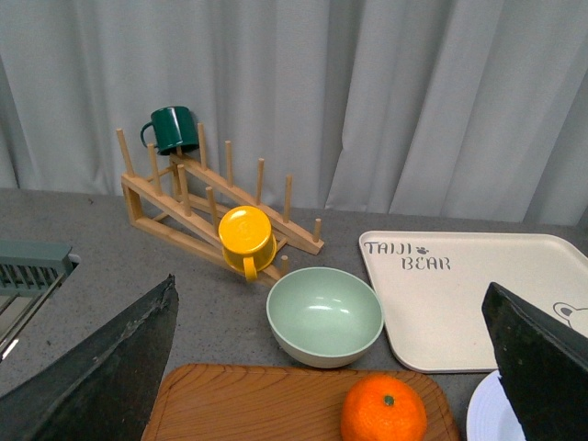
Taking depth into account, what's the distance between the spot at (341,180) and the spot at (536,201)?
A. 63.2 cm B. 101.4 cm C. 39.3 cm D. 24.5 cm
C
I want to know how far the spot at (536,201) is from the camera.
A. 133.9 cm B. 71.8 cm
B
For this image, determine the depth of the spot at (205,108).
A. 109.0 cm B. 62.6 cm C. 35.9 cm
B
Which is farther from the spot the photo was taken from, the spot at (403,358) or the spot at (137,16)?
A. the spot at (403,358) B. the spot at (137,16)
B
